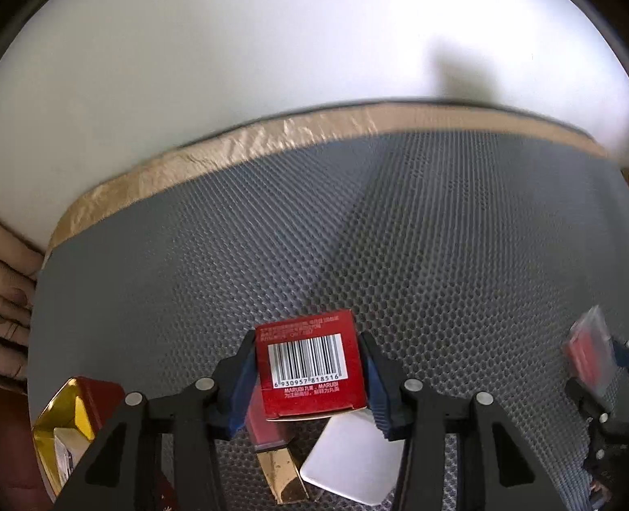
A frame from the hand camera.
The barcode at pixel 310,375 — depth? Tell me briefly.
9.3cm.

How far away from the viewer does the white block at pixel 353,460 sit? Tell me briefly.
About 9.4cm from the camera.

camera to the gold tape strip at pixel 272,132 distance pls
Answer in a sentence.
The gold tape strip at pixel 272,132 sits about 25.8cm away.

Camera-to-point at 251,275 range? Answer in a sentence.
The camera is 18.4cm from the point at 251,275.

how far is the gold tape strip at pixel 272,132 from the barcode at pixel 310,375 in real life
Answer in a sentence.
It's about 25.6cm.

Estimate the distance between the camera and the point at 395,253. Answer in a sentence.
I'd say 17.4cm.

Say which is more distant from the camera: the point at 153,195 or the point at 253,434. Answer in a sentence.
My answer is the point at 153,195.

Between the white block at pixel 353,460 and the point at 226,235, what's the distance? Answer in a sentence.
They're about 19.0cm apart.

